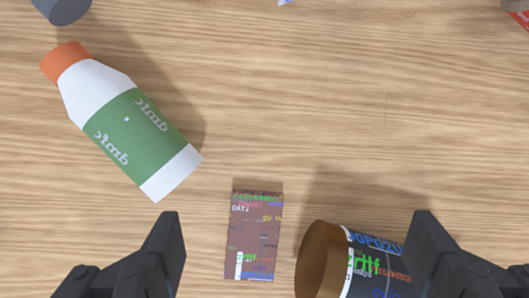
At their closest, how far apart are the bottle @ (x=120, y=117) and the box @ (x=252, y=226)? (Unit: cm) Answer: 3.4 cm
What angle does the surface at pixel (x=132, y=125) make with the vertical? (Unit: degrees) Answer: 65°
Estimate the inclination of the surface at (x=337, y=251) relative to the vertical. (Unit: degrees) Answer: 43°
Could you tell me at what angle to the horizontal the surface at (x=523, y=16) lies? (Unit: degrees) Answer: 80°
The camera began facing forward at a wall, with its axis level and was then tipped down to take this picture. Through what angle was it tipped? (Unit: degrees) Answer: 79°
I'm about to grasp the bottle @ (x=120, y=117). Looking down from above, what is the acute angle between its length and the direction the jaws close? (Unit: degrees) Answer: 50°
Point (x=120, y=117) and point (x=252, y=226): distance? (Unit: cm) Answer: 12.5 cm
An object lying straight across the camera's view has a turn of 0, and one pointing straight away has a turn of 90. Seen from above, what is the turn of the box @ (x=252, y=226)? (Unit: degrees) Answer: 83°
